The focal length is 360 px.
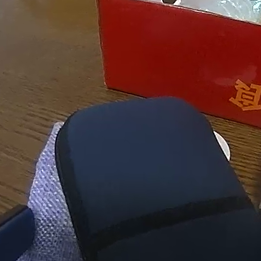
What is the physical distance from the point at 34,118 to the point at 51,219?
104mm

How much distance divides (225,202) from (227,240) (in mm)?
17

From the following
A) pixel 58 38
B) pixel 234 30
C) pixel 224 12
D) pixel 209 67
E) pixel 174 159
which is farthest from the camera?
pixel 58 38

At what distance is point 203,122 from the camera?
16.0 centimetres

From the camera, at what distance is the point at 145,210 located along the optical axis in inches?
4.96

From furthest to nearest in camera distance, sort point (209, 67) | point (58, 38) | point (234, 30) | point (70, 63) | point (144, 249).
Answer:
point (58, 38), point (70, 63), point (209, 67), point (234, 30), point (144, 249)

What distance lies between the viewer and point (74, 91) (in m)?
0.249

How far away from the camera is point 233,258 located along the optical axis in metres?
0.110

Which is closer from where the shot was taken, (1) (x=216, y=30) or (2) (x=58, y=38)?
(1) (x=216, y=30)

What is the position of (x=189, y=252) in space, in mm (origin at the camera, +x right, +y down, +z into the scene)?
(19, 40, 112)

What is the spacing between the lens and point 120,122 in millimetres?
157

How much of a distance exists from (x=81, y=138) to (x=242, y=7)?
0.495 feet

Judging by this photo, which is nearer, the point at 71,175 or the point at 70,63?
the point at 71,175

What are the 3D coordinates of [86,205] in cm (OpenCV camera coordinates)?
(-1.6, 2.8, 13.1)

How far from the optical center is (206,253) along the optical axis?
0.111 m

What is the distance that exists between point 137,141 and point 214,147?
32 millimetres

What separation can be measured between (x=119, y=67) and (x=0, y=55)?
4.85 inches

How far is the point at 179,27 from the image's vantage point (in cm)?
18.8

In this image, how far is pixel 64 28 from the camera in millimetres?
321

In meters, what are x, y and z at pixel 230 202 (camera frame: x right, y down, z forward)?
(0.036, 0.027, 0.127)

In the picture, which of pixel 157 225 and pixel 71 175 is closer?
pixel 157 225

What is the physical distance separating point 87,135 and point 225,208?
0.065 m

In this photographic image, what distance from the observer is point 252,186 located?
184 millimetres
